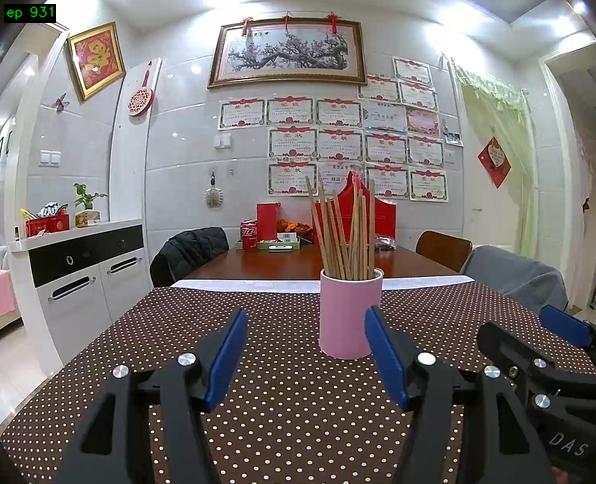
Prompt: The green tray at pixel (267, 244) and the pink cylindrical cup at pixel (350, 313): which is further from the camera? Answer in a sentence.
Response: Of the green tray at pixel (267, 244) and the pink cylindrical cup at pixel (350, 313), the one with the larger depth is the green tray.

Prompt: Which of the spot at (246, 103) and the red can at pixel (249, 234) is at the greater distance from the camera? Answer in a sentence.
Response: Between the spot at (246, 103) and the red can at pixel (249, 234), the greater distance from the camera belongs to the spot at (246, 103).

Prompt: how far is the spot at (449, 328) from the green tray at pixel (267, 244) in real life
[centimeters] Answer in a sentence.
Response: The actual distance between the green tray at pixel (267, 244) and the spot at (449, 328) is close to 83 centimeters.

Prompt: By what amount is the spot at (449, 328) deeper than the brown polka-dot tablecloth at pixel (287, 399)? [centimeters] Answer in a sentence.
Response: The distance from the camera to the spot at (449, 328) exceeds that to the brown polka-dot tablecloth at pixel (287, 399) by 11 centimeters.

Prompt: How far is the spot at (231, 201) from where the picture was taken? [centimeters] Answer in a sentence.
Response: In camera coordinates, the spot at (231, 201) has a depth of 130 centimeters.

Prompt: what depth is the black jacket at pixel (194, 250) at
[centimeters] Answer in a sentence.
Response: The distance between the camera and the black jacket at pixel (194, 250) comes out to 85 centimeters.

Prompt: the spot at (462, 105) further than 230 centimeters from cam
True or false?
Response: false

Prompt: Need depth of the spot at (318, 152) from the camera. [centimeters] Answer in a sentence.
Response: In this image, the depth of the spot at (318, 152) is roughly 125 centimeters.

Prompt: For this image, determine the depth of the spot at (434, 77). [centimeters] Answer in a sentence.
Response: Measured from the camera, the spot at (434, 77) is 115 centimeters away.

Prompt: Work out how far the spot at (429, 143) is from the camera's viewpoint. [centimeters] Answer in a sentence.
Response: In this image, the depth of the spot at (429, 143) is roughly 123 centimeters.

